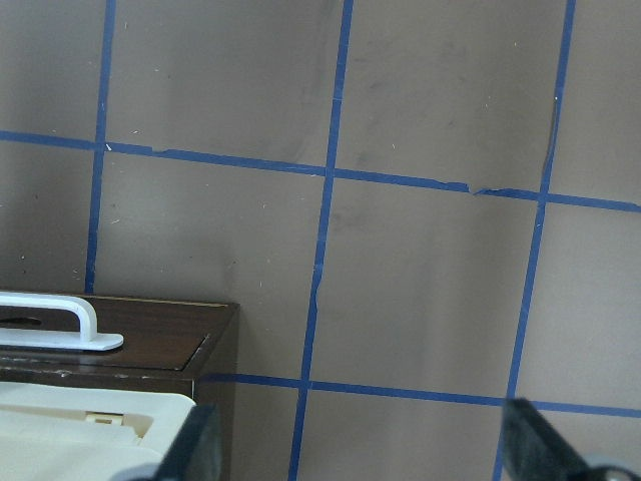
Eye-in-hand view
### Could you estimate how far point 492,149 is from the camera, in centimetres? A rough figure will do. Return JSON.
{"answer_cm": 50}

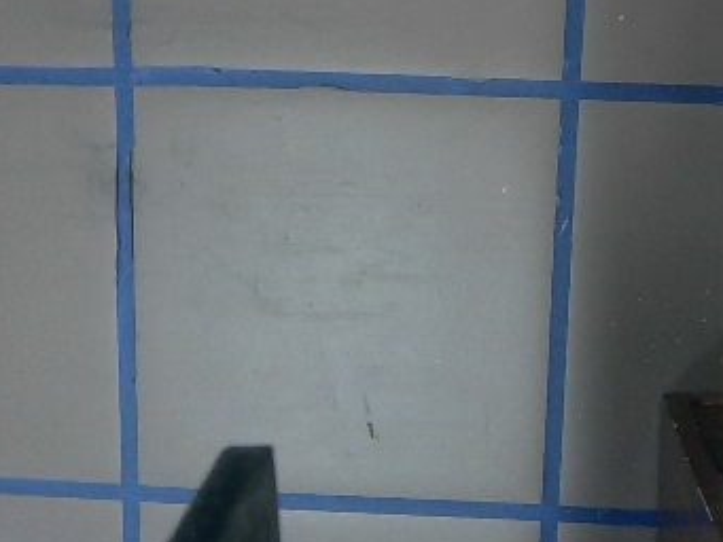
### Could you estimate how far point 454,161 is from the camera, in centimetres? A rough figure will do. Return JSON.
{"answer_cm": 52}

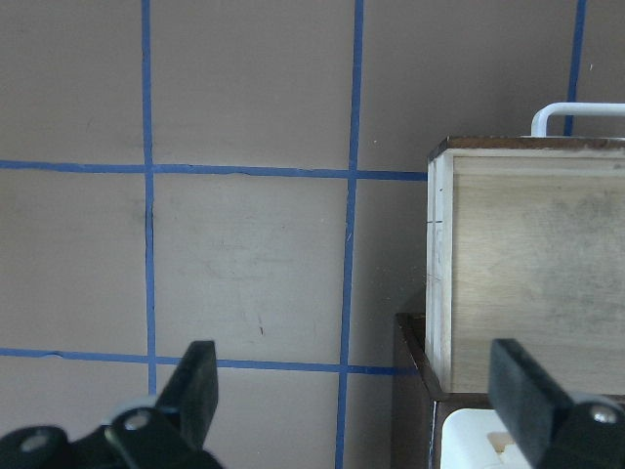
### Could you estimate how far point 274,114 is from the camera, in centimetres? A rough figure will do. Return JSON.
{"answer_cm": 52}

